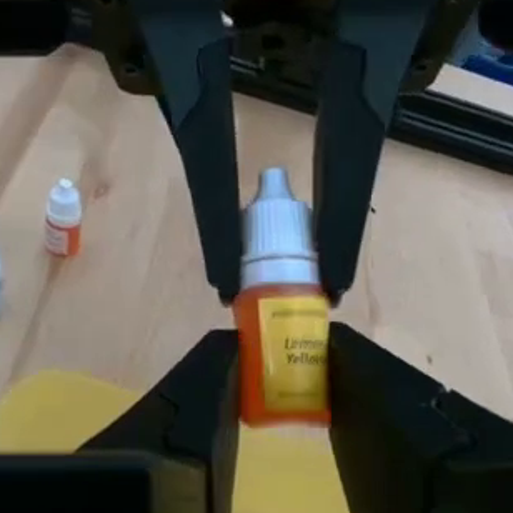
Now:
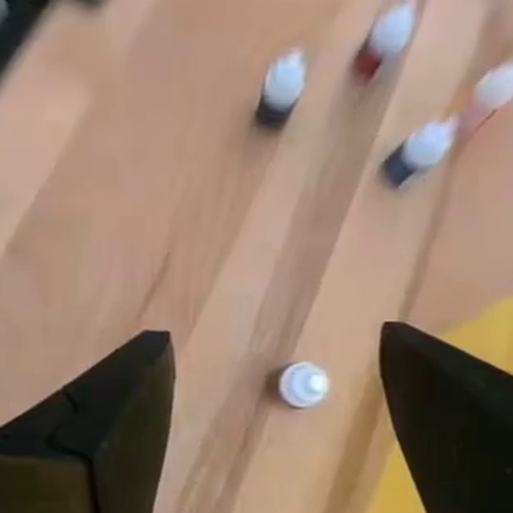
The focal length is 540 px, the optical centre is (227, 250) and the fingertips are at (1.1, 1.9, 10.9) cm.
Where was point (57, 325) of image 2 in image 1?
out of view
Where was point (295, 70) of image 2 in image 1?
out of view
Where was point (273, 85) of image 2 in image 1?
out of view
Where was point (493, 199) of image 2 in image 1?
[92, 310]
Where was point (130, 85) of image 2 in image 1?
out of view
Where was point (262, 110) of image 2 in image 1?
out of view
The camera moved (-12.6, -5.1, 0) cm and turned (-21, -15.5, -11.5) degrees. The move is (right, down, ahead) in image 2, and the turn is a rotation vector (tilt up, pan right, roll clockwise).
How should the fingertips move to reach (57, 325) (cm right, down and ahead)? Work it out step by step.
In image 1: out of view, so can't triangulate
Depth ≈ 22.9 cm
Right of the camera = (x − centre x) × depth ÷ focal length = (57 − 227) × 22.9 ÷ 540 = -7.2 cm
Down from the camera = (y − centre y) × depth ÷ focal length = (325 − 250) × 22.9 ÷ 540 = 3.2 cm
From the fingertips = (right, down, depth) − fingertips = (-7.2, 3.2, 22.9) − (1.1, 1.9, 10.9) = (-8.3, 1.3, 12.0) cm
Between the fingers? no
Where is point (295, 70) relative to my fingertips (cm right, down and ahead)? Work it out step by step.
In image 1: out of view, so can't triangulate
Depth ≈ 23.4 cm
Right of the camera = (x − centre x) × depth ÷ focal length = (295 − 227) × 23.4 ÷ 540 = 2.9 cm
Down from the camera = (y − centre y) × depth ÷ focal length = (70 − 250) × 23.4 ÷ 540 = -7.8 cm
From the fingertips = (right, down, depth) − fingertips = (2.9, -7.8, 23.4) − (1.1, 1.9, 10.9) = (1.8, -9.7, 12.5) cm
Between the fingers? no
